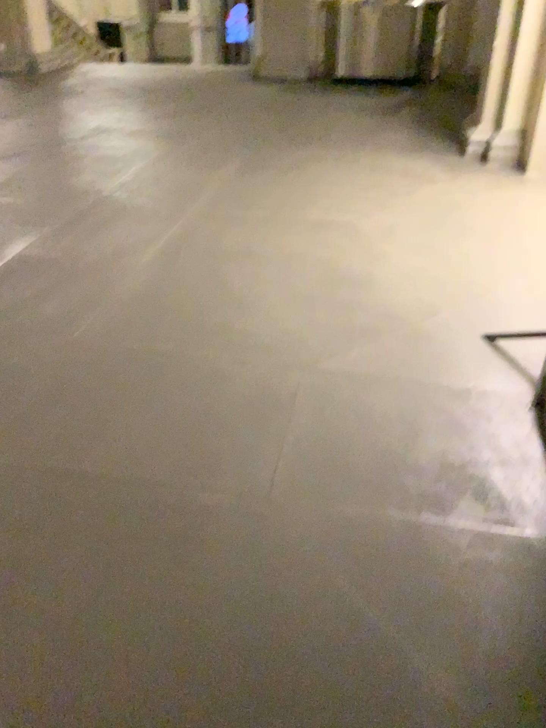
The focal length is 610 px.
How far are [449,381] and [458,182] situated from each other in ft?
9.60

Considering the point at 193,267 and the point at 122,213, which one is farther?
the point at 122,213

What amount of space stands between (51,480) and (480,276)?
2.36 meters

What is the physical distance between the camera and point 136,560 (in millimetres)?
1632

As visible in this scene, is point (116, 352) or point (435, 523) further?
point (116, 352)

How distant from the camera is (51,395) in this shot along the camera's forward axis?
228 centimetres

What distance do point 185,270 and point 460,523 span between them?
2.03 meters

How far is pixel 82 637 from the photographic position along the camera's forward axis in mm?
1441

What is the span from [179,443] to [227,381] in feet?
1.29

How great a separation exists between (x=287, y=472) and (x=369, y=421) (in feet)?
1.29

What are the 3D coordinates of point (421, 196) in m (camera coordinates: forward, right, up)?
(4.41, 1.08, 1.16)

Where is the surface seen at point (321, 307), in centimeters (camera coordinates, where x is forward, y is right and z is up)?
(288, 23, 23)

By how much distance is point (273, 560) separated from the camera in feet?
5.37

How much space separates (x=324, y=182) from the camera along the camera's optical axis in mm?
4684

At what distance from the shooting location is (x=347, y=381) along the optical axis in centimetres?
235

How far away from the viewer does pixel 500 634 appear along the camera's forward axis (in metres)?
1.45

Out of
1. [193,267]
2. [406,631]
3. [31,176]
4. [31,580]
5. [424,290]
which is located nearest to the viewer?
[406,631]

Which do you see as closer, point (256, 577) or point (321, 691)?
point (321, 691)

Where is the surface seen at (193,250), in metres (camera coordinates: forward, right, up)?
(3.48, -0.45, 0.61)

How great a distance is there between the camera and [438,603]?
1521 millimetres

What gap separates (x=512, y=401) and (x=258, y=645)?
1338 millimetres

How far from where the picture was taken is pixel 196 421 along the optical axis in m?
2.14

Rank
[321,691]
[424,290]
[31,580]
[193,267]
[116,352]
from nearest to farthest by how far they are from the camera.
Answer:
1. [321,691]
2. [31,580]
3. [116,352]
4. [424,290]
5. [193,267]
